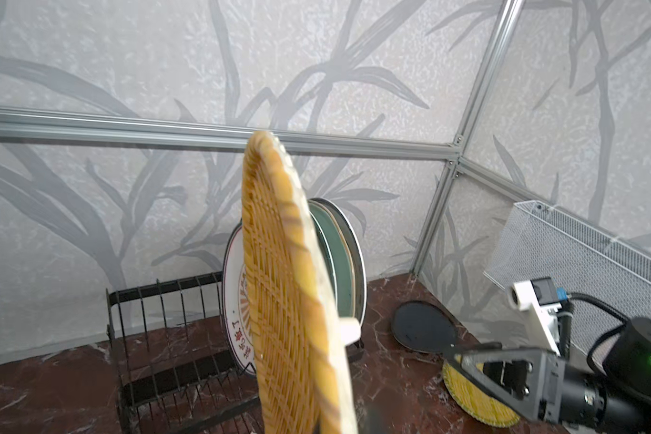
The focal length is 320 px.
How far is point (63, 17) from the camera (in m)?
0.414
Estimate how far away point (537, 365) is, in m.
0.313
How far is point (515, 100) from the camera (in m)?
0.780
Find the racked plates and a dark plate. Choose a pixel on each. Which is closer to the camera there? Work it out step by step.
Racked plates: pixel (344, 265), depth ≈ 36.1 cm
Dark plate: pixel (423, 328), depth ≈ 83.9 cm
Depths: 36.1 < 83.9
Answer: racked plates
